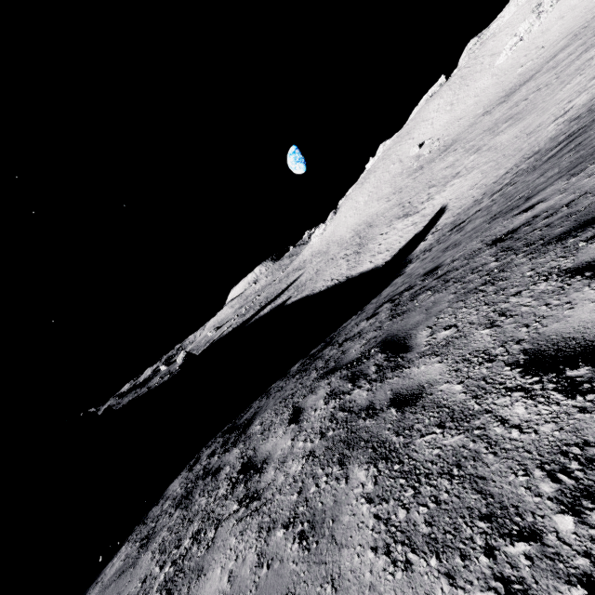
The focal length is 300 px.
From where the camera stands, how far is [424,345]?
360cm

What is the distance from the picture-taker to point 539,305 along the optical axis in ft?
8.57

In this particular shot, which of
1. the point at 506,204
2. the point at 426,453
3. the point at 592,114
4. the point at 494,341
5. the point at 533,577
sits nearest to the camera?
the point at 533,577

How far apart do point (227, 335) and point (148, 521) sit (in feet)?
240

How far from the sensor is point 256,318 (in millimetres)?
71875

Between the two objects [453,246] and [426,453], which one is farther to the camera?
[453,246]

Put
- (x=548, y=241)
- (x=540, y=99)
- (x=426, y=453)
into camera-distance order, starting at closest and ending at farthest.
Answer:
(x=426, y=453)
(x=548, y=241)
(x=540, y=99)

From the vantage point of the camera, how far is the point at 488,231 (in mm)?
6609

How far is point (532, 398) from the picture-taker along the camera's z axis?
1.93 m

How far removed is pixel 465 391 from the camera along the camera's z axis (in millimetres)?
2432

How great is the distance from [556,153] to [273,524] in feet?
45.0

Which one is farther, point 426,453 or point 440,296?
point 440,296

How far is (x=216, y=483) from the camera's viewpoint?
486 centimetres

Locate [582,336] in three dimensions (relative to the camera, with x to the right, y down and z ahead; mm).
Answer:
(1940, 263, 2025)

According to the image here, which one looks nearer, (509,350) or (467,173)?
(509,350)

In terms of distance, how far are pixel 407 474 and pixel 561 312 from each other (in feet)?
5.71

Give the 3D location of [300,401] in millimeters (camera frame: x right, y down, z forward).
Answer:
(58, 1848, 5305)

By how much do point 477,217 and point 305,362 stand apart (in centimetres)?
965

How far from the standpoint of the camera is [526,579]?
1223 millimetres

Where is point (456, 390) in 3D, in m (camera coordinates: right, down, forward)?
(1.34, 0.79, 2.52)

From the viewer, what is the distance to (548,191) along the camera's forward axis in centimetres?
573

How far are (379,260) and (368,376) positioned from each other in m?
32.6

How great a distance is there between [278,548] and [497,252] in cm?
491
